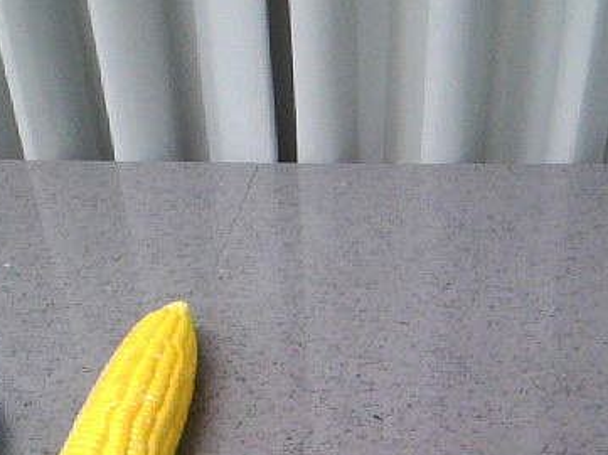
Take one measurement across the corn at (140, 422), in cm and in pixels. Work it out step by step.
Real span ≈ 4.7 cm
Endpoints: (88, 398), (177, 440)
Apparent span = √((177 - 88)² + (440 - 398)²) = 98 px
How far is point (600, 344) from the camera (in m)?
0.500
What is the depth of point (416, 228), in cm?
63.7
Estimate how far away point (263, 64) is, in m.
0.717
